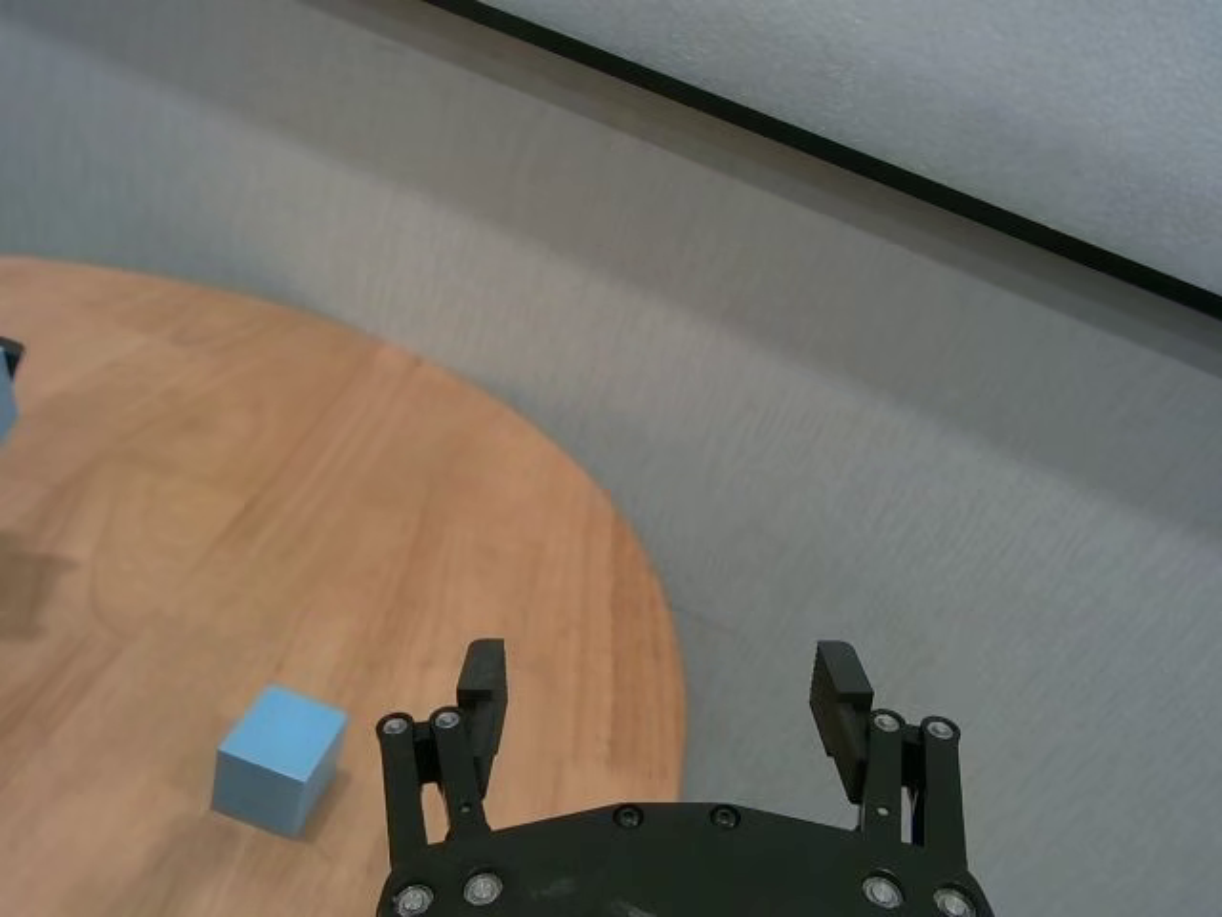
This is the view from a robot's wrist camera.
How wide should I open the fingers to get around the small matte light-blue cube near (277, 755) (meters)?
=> 0.037 meters wide.
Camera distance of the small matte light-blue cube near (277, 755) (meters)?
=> Somewhere near 0.238 meters.
